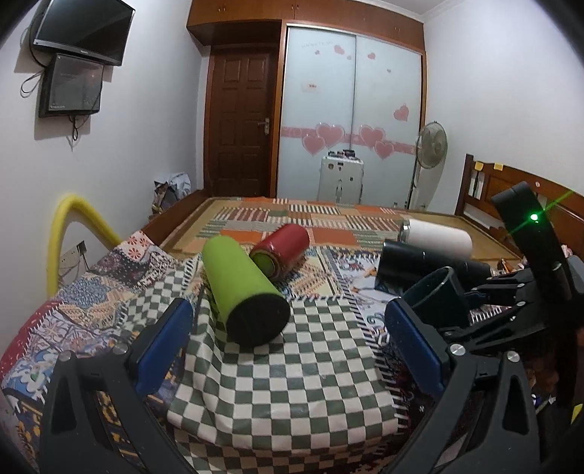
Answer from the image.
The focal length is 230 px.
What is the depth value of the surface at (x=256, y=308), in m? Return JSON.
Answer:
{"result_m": 0.196}
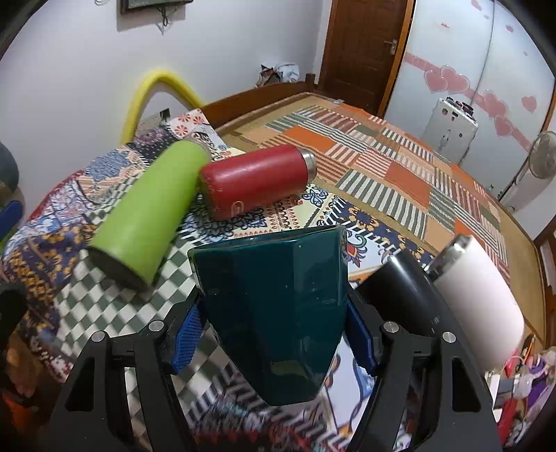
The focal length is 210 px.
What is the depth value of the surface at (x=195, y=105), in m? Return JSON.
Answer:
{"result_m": 1.145}
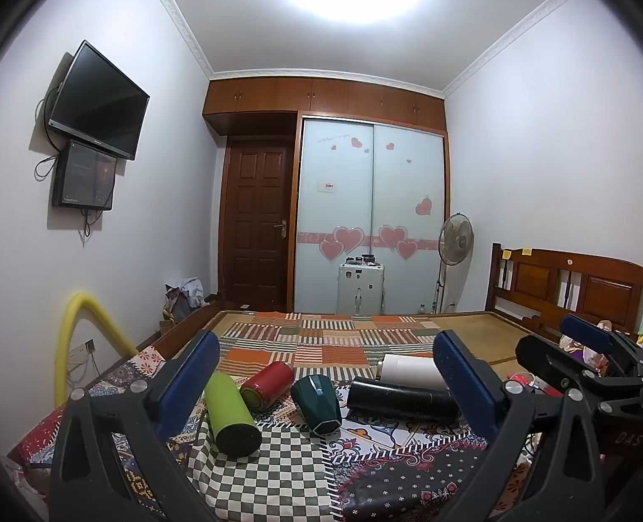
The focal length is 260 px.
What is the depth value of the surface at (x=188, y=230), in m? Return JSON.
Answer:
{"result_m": 2.226}
